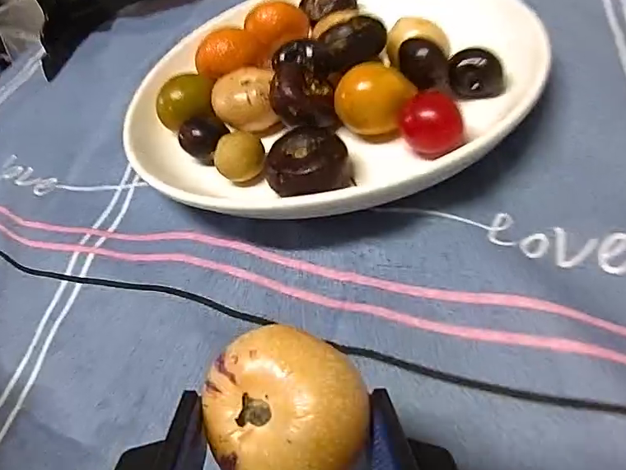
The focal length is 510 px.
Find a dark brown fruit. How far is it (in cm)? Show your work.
Position in the image: (310, 160)
Edge pixels: (265, 167), (348, 153)
Apparent span = √((348 − 265)² + (167 − 153)²) = 84 px
Actual span ≈ 3.9 cm
Depth = focal length × actual span / apparent span = 510 × 3.9 / 84 = 23.7 cm
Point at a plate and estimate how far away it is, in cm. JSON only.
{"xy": [475, 11], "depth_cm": 27.9}
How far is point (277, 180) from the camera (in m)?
0.231
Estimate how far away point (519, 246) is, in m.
0.195
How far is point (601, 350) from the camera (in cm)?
15.7
